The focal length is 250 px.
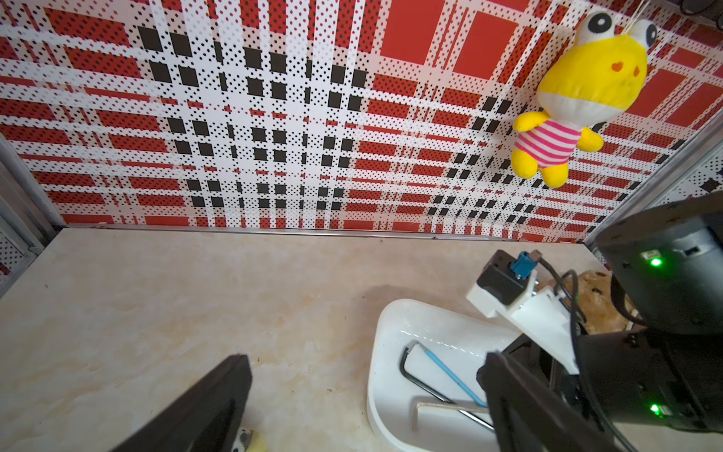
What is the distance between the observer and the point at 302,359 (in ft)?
1.117

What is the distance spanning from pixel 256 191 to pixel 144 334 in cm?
25.1

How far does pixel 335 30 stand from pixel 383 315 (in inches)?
13.82

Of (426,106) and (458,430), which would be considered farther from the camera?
(426,106)

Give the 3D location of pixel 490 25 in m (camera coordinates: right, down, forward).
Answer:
(0.174, -0.254, 0.346)

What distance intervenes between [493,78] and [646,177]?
54.2 cm

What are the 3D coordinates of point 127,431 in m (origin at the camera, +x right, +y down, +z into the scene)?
(-0.243, 0.200, 0.259)

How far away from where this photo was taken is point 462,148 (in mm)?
484

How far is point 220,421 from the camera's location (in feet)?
0.265

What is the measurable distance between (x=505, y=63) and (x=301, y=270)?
1.471 ft

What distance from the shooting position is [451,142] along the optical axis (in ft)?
1.538

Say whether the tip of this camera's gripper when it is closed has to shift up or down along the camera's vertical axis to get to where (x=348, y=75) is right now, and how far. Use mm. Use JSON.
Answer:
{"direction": "up", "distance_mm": 246}

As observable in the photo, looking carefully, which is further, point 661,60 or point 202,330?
point 661,60

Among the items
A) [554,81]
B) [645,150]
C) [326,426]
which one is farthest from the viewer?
[645,150]

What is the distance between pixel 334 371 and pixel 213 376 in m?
0.295

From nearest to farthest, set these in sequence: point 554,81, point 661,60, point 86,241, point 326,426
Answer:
point 326,426
point 554,81
point 86,241
point 661,60

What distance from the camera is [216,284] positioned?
38.9cm

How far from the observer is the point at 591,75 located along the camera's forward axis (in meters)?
0.322

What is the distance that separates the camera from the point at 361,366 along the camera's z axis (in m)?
0.349

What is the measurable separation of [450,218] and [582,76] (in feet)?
1.128

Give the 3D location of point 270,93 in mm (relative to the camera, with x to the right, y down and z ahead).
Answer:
(-132, -171, 357)

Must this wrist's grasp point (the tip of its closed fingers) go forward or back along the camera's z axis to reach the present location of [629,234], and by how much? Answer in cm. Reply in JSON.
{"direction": "forward", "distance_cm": 6.7}

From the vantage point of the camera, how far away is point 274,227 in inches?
20.98

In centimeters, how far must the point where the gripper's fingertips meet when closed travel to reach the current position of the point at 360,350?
29.5

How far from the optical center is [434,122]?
17.11 inches

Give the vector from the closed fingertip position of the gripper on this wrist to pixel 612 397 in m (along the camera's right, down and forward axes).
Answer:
(0.177, 0.066, 0.084)

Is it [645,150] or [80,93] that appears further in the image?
[645,150]
